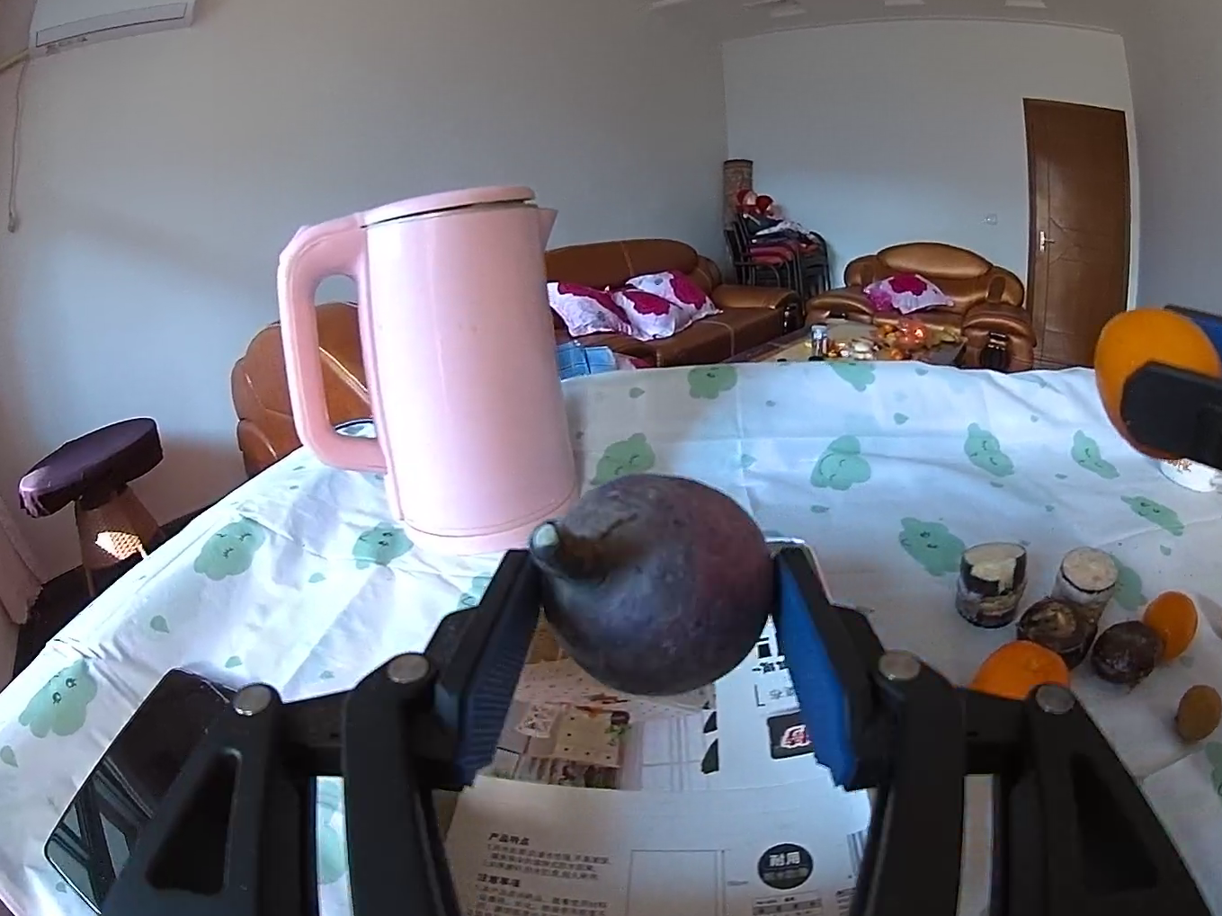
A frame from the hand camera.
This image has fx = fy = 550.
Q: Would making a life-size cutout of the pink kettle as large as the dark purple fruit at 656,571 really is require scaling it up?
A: No.
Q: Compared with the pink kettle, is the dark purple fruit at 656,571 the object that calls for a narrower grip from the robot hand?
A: Yes.
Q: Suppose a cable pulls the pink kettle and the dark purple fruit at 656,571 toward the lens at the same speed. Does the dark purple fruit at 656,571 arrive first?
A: Yes.
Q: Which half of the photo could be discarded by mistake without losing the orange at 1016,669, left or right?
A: Left.
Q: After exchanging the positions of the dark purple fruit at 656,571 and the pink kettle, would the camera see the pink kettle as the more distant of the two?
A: No.
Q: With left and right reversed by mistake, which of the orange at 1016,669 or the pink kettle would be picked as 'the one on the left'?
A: The orange.
